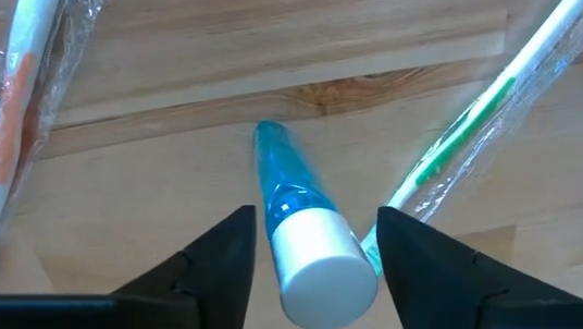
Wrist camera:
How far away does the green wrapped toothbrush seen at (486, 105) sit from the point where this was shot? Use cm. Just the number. 16
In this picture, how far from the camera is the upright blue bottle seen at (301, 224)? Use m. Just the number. 0.09
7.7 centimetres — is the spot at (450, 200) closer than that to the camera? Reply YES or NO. NO
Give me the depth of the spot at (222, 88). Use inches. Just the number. 6
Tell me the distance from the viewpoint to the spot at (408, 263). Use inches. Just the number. 3
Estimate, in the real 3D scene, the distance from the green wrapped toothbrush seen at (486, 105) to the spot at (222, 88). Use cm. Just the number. 11
